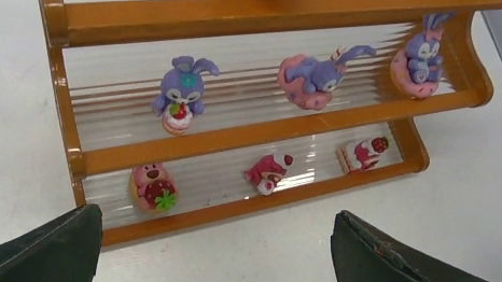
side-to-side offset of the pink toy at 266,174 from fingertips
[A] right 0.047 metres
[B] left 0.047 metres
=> A
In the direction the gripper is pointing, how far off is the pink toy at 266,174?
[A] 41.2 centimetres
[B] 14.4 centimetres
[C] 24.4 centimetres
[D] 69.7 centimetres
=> C
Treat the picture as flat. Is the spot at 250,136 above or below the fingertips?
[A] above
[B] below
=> A
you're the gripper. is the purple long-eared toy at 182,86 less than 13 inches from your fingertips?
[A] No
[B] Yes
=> B
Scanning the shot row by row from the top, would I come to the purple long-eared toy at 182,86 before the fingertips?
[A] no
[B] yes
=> B
